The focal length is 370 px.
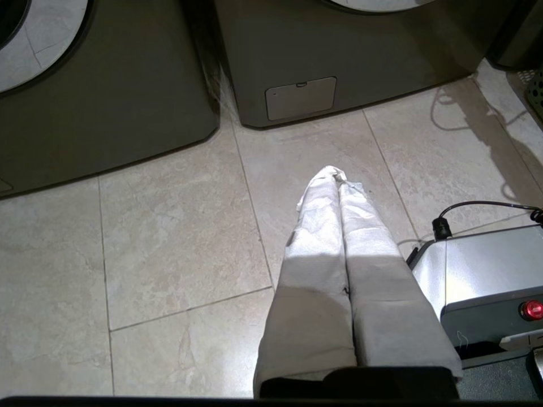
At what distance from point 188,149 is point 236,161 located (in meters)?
0.13

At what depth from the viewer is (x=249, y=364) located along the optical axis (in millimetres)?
748

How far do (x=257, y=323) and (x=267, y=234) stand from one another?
202 mm

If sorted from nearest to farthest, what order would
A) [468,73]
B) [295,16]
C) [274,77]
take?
[295,16], [274,77], [468,73]

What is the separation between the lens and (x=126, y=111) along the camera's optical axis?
790 mm

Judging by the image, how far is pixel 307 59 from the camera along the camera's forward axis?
2.579ft

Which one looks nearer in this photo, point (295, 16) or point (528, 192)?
point (295, 16)

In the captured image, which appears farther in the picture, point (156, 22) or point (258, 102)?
point (258, 102)

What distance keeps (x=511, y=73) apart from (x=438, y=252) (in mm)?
785

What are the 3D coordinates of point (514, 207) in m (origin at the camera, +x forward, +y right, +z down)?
(0.839, 0.587, 0.009)

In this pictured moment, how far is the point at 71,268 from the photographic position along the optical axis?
0.87m

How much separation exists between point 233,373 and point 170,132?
1.830 ft

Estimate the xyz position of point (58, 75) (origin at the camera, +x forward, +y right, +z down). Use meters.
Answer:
(0.662, -0.363, -0.219)

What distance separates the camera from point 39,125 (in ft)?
2.46

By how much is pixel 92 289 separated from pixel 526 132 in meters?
1.15

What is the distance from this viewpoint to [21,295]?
2.805ft

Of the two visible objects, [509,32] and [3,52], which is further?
[509,32]

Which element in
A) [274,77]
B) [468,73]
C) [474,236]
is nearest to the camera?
[474,236]

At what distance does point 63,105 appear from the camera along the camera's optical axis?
72.3 centimetres

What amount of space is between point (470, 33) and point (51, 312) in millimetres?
1156

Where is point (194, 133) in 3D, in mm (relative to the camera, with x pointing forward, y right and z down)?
(934, -188, -174)

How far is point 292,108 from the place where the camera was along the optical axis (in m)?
0.92

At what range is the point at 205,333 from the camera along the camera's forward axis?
78.5cm
